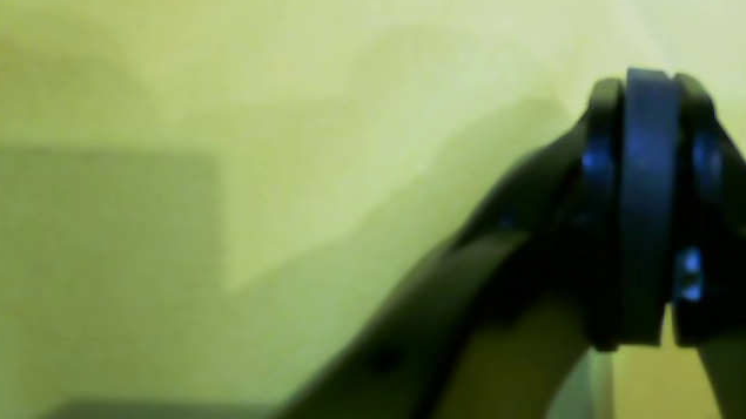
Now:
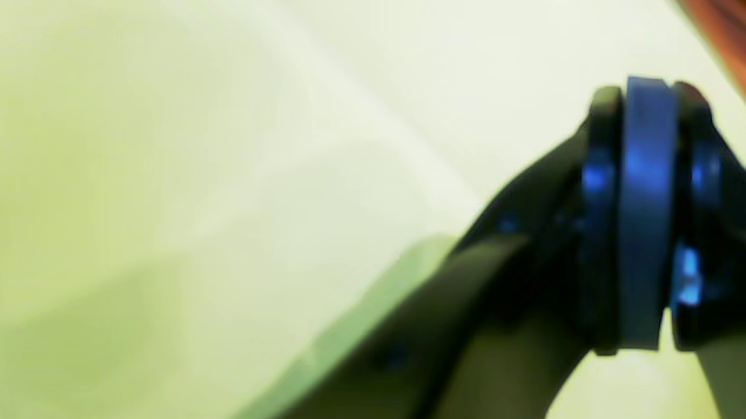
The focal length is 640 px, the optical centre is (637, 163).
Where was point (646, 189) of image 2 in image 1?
moved
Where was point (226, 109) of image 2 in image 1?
out of view
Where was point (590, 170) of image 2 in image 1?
on the gripper
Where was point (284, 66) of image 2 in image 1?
out of view
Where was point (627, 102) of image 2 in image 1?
on the gripper
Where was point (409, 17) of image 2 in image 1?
out of view
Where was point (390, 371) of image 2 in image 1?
on the gripper
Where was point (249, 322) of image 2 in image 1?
out of view
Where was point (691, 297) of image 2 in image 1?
on the gripper
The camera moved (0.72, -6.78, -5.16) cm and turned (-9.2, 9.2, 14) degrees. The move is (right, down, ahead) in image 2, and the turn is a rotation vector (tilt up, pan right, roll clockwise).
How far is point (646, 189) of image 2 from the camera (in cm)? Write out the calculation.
Same point in image 1: it moved, so can't triangulate
Depth by eye ≈ 9.4 cm
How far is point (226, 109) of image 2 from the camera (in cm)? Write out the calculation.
Same point in image 1: out of view, so can't triangulate
Depth by eye ≈ 15.7 cm
